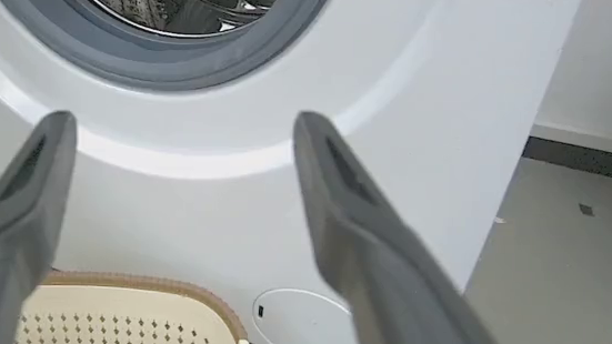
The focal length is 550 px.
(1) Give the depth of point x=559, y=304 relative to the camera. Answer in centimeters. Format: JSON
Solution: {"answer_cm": 77.3}
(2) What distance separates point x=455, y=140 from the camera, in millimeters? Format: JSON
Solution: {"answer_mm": 407}
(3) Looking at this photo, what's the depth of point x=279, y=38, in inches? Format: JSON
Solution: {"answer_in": 15.9}
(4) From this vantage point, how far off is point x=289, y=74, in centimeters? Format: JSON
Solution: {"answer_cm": 42.4}
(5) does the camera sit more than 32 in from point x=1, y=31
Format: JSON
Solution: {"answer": false}
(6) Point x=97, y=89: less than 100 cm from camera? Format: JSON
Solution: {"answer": true}
